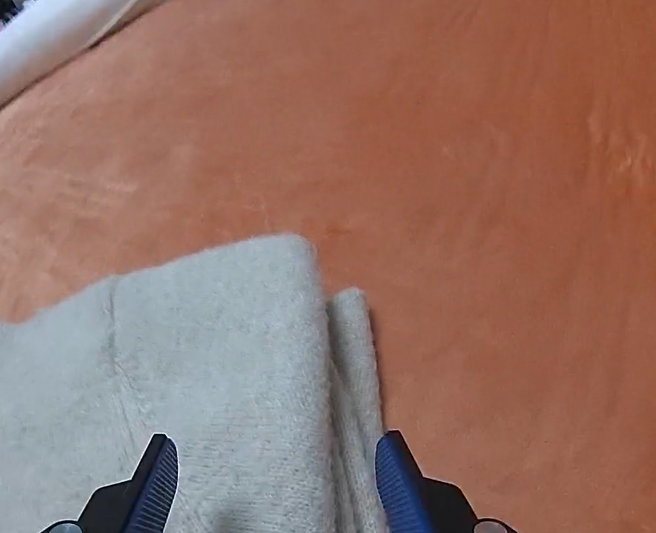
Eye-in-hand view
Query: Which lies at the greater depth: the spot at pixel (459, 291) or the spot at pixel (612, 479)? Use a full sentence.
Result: Comparing the spot at pixel (612, 479) and the spot at pixel (459, 291), the more distant object is the spot at pixel (459, 291).
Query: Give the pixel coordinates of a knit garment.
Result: (198, 425)
